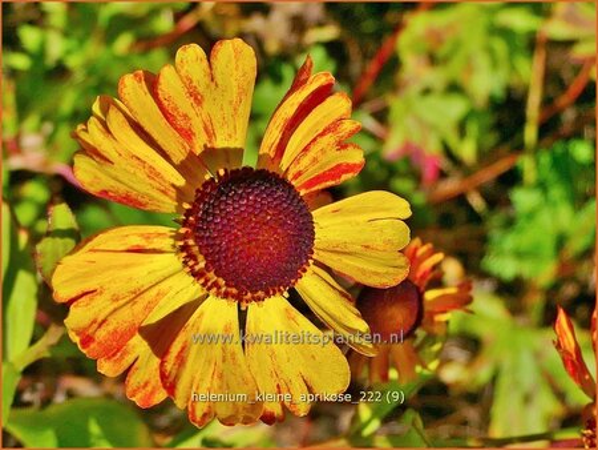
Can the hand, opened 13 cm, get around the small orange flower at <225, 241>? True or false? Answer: true
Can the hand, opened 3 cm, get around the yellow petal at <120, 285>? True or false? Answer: true
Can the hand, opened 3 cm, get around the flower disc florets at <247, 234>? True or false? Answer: true
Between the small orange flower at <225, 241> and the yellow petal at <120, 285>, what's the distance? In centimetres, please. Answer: 1.6 cm
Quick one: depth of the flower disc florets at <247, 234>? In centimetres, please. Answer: 17.1 cm
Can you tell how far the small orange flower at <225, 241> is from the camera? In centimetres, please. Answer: 17.1 cm
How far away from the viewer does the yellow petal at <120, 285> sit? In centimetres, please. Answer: 16.8 cm
